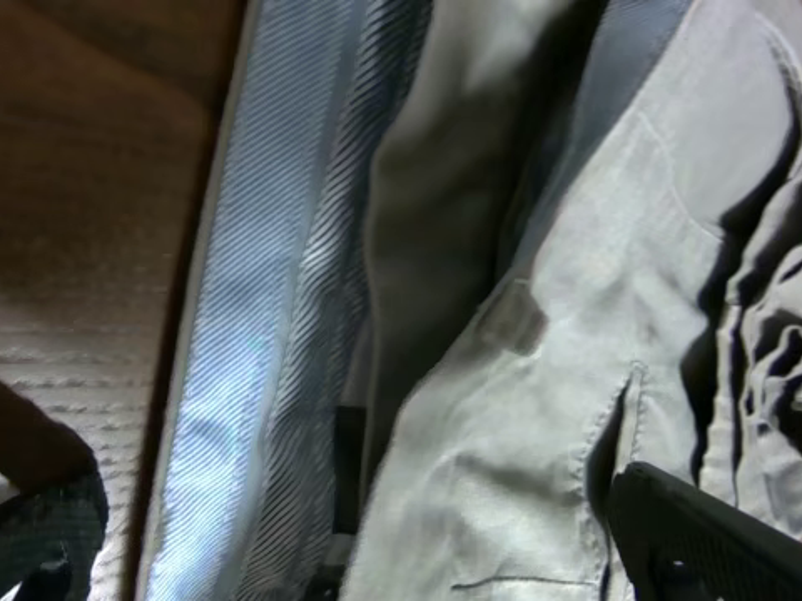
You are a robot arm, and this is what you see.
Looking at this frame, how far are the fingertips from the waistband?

Roughly 3.4 cm.

